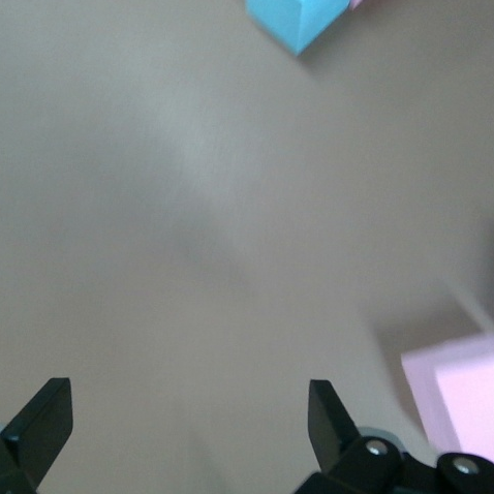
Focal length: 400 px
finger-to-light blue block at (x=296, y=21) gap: 277 millimeters
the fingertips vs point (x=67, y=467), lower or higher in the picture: higher
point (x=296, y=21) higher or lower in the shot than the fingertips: higher
